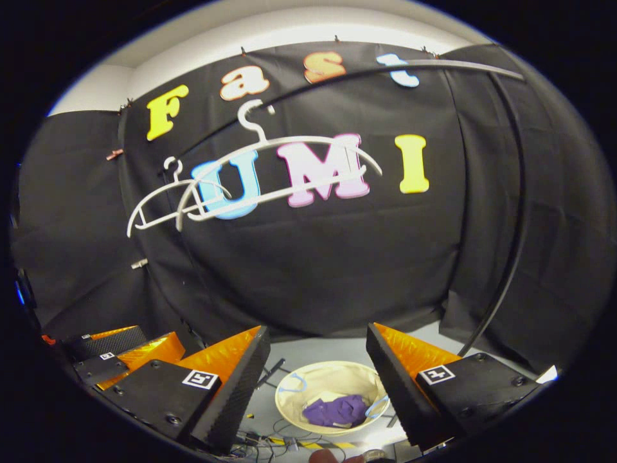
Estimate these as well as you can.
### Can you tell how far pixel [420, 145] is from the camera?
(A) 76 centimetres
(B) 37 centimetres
A

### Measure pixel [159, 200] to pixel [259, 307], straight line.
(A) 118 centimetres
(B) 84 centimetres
B

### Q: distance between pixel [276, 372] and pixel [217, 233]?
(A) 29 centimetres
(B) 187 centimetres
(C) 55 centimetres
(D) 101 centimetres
D

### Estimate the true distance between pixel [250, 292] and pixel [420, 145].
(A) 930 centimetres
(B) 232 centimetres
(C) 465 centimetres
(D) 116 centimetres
D

